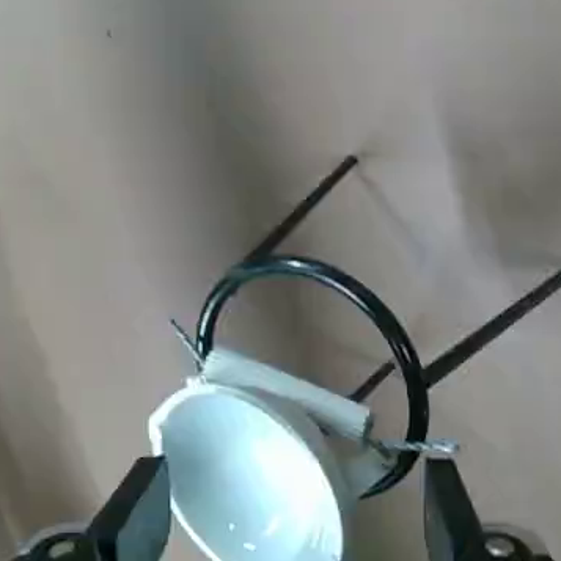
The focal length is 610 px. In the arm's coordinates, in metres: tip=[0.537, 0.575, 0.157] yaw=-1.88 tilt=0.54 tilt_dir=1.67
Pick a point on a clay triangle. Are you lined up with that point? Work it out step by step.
Clay triangle: at (286, 385)
Where the gripper would land: (319, 457)
Offset right in the image ≈ -0.019 m
Offset up in the image ≈ 0.010 m
Image right, in the arm's axes = (cos(yaw), sin(yaw)) = (cos(-1.88), sin(-1.88)) = (-0.304, -0.953)
Image up, in the arm's axes = (-sin(yaw), cos(yaw)) = (0.953, -0.304)
Move = offset right × image right + offset up × image up = -0.019 × (-0.304, -0.953) + 0.010 × (0.953, -0.304) = (0.015, 0.015) m
Target = tip + move = (0.537, 0.575) + (0.015, 0.015) = (0.552, 0.590) m
Distance to move = √(0.015² + 0.015²) = 0.021 m
Lined up (within 0.02 m)? 0.021 ≥ 0.02, so no
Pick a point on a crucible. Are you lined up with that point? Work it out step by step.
Crucible: at (250, 495)
Where the gripper would land: (319, 457)
Offset right in the image ≈ -0.024 m
Offset up in the image ≈ -0.021 m
Image right, in the arm's axes = (cos(yaw), sin(yaw)) = (cos(-1.88), sin(-1.88)) = (-0.304, -0.953)
Image up, in the arm's axes = (-sin(yaw), cos(yaw)) = (0.953, -0.304)
Move = offset right × image right + offset up × image up = -0.024 × (-0.304, -0.953) + (-0.021) × (0.953, -0.304) = (-0.013, 0.029) m
Target = tip + move = (0.537, 0.575) + (-0.013, 0.029) = (0.524, 0.604) m
Distance to move = √((-0.013)² + 0.029²) = 0.032 m
Lined up (within 0.02 m)? 0.032 ≥ 0.02, so no
